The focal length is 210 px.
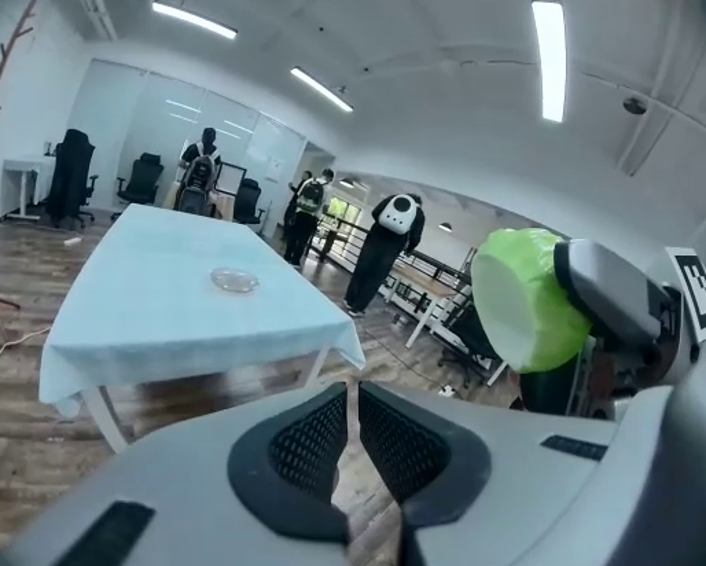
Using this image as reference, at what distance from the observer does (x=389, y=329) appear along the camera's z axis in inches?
101.23

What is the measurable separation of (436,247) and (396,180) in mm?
1524

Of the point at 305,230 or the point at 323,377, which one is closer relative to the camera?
the point at 323,377

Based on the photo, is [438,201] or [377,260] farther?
[438,201]

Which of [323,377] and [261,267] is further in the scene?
[323,377]

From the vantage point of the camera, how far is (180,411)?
749 millimetres

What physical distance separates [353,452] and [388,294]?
2780 millimetres

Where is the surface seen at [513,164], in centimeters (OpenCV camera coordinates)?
(231.3, -171.1, 234.3)

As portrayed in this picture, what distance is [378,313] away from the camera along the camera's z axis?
2877 mm

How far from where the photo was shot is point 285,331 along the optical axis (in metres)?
0.532

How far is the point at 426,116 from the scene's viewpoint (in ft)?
10.278

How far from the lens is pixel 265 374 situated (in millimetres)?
1223

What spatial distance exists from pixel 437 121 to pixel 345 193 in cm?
277.4

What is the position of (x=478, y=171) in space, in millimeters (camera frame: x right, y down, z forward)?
(1930, -1714, 2701)

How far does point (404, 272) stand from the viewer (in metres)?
2.396

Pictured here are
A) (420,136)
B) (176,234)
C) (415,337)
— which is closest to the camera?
(176,234)

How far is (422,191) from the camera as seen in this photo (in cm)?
370.4

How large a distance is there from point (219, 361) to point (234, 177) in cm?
309.4

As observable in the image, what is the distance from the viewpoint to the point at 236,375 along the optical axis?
110.9 centimetres

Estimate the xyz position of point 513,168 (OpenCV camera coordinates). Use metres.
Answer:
(2.304, -1.646, 2.352)

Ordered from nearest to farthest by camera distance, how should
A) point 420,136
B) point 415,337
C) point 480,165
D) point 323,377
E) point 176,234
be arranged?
point 176,234 < point 323,377 < point 415,337 < point 480,165 < point 420,136

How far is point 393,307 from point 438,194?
223.4cm

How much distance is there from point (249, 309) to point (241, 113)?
4107 millimetres
